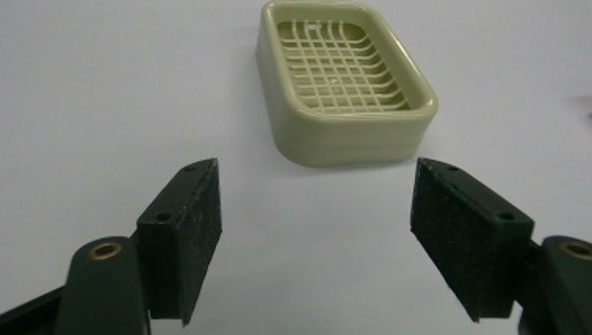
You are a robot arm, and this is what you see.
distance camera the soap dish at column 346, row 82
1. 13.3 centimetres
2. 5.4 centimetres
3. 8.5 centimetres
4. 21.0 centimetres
4
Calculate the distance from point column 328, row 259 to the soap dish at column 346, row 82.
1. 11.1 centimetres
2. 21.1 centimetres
1
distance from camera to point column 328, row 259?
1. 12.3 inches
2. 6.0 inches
2
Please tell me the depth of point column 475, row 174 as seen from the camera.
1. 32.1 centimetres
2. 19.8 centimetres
2
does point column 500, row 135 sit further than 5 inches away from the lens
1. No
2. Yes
2
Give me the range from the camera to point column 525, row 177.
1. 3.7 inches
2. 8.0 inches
2
